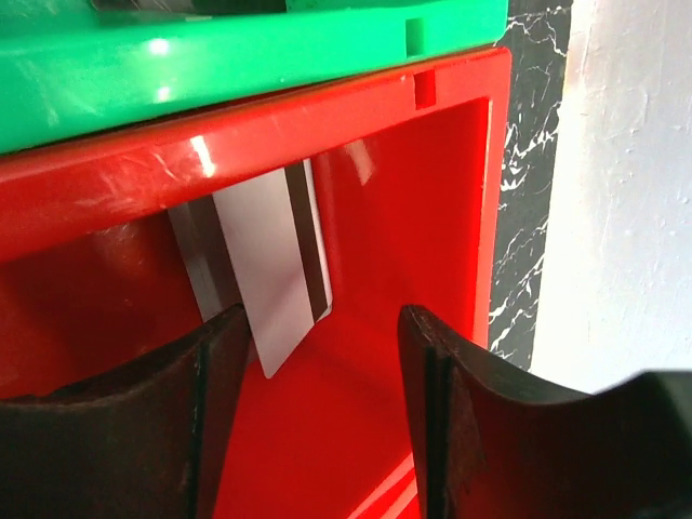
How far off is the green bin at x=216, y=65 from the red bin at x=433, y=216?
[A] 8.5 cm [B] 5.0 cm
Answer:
A
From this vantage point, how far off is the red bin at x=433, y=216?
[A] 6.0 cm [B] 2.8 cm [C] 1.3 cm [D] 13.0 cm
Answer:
D
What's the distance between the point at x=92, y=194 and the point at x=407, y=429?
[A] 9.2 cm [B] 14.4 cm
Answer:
B
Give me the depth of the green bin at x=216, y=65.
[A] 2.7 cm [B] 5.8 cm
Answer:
B
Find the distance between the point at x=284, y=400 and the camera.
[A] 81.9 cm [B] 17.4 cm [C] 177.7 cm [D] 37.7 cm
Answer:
B
